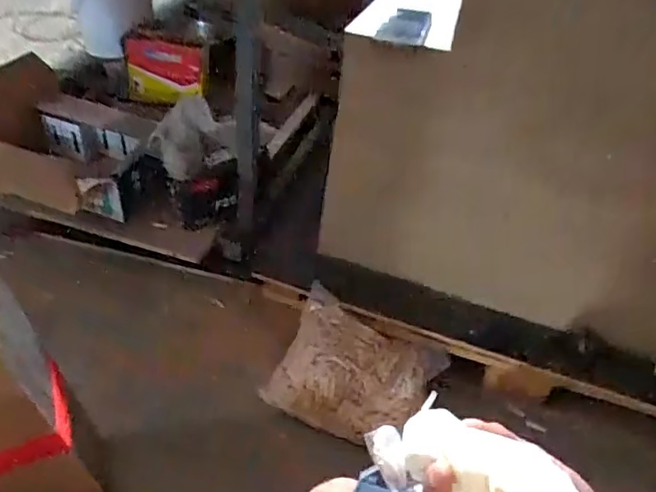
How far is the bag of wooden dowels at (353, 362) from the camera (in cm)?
112.4
